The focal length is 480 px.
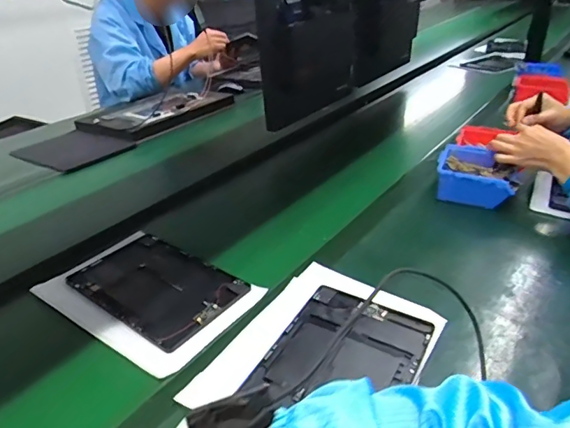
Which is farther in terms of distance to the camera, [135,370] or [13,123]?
[13,123]

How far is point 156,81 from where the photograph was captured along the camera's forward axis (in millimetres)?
1521

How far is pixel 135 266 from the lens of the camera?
73.0 cm

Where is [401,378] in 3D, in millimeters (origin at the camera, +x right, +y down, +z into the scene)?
(127, 180, 532)

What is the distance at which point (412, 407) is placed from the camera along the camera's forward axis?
34.2cm

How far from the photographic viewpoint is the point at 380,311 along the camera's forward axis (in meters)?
0.61

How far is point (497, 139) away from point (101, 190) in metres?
0.80

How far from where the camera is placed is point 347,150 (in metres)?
1.31

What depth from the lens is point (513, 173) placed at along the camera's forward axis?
812 mm

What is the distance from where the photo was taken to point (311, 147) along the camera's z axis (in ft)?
4.27

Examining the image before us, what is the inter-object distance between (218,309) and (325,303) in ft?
0.48

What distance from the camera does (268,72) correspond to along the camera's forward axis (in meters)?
1.03

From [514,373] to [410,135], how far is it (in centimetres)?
81.2

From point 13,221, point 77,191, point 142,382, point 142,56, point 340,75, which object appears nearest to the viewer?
point 142,382

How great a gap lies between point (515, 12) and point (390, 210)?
1.21 m

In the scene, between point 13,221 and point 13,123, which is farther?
point 13,123

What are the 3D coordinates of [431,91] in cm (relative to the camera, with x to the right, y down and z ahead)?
(44.4, -37.3, 146.8)

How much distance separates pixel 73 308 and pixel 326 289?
351 millimetres

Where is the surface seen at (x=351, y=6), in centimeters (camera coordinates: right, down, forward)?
(14.9, -46.8, 108.2)

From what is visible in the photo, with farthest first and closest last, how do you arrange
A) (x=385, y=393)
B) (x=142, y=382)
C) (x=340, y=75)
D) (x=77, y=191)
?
(x=340, y=75) → (x=77, y=191) → (x=142, y=382) → (x=385, y=393)

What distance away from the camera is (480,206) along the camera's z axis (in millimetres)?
801

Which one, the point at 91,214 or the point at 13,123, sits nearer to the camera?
the point at 91,214

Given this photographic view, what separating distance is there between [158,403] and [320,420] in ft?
0.85
